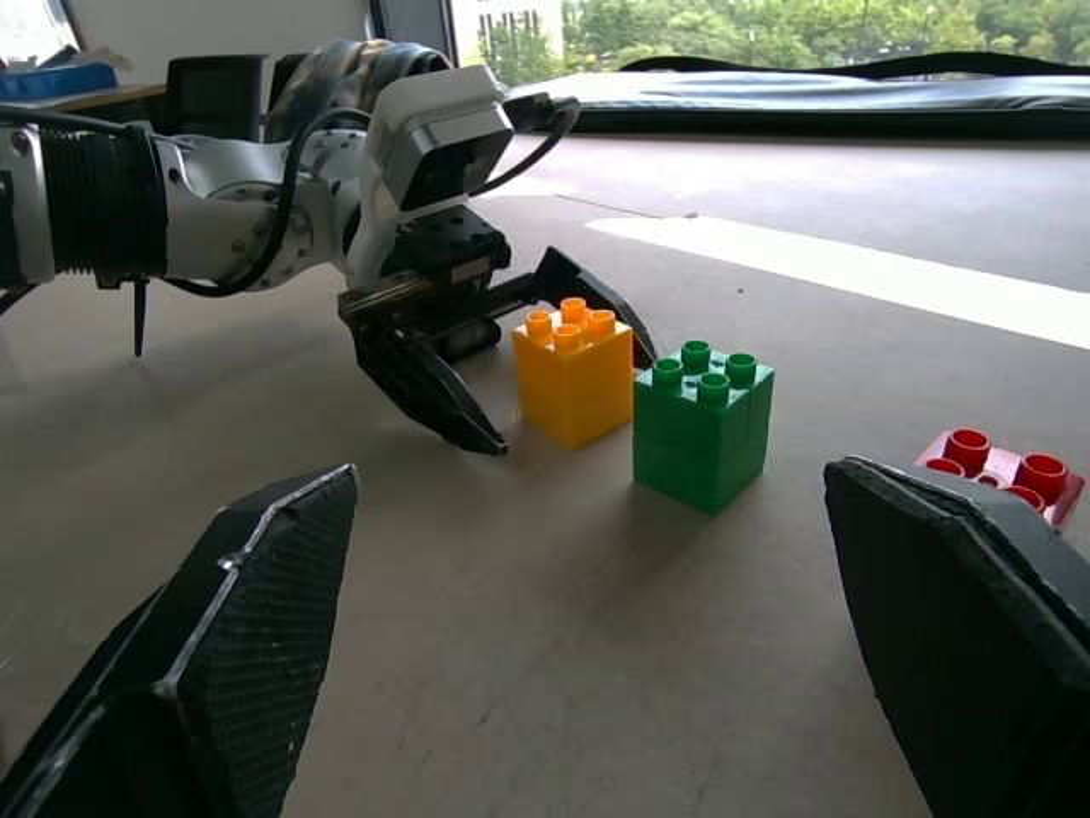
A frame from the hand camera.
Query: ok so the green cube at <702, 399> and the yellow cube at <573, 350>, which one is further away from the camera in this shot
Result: yellow cube
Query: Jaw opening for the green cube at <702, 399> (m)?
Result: 0.045
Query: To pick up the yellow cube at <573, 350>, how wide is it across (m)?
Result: 0.044
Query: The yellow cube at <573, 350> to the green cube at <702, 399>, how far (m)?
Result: 0.057
